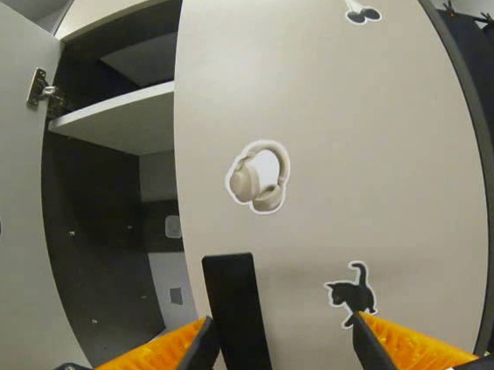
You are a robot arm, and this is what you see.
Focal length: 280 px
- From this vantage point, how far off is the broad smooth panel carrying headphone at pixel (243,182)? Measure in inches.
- 7.7 in
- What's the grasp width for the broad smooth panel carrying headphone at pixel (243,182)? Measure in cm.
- 4.0 cm
